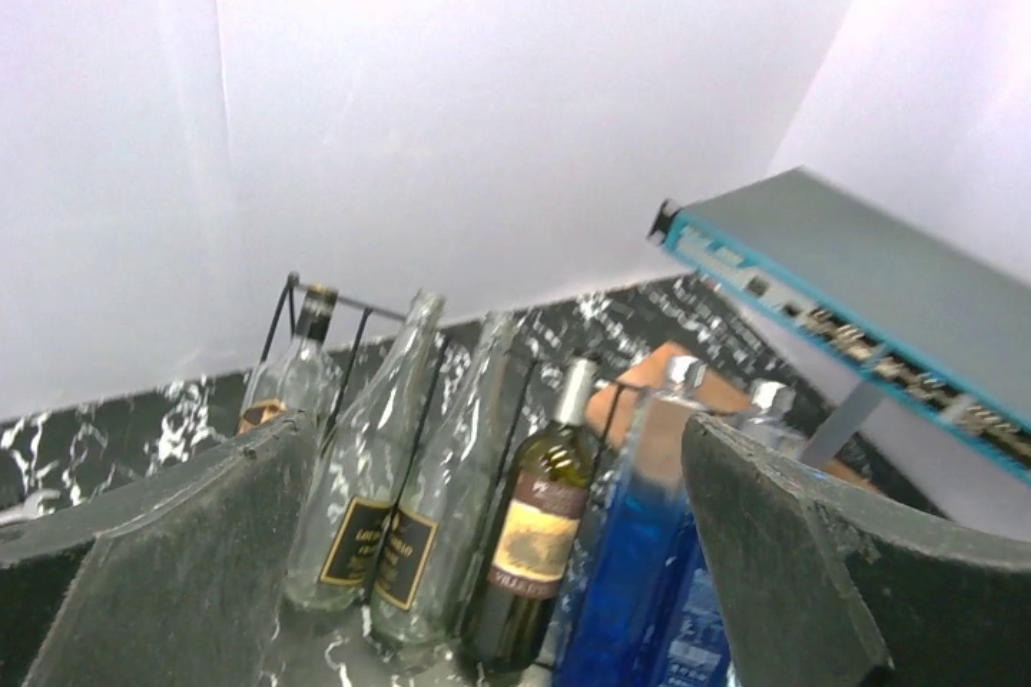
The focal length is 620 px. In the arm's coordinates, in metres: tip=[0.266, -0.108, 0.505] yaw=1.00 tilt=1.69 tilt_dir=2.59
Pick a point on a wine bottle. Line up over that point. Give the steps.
Wine bottle: pixel (367, 454)
Going straight down, the gripper lands at: (441, 624)
Error right in the picture ≈ -0.058 m
Error up in the picture ≈ 0.235 m
Picture right, in the arm's axes = (cos(yaw), sin(yaw)) = (cos(1.00), sin(1.00)) = (0.540, 0.841)
Picture up, in the arm's axes = (-sin(yaw), cos(yaw)) = (-0.841, 0.540)
Move = error right × picture right + error up × picture up = -0.058 × (0.540, 0.841) + 0.235 × (-0.841, 0.540) = (-0.229, 0.078) m
New position = tip + move = (0.266, -0.108) + (-0.229, 0.078) = (0.037, -0.030) m
Length of the move = √((-0.229)² + 0.078²) = 0.242 m
Lined up before moving (within 0.02 m)? 0.242 ≥ 0.02, so no
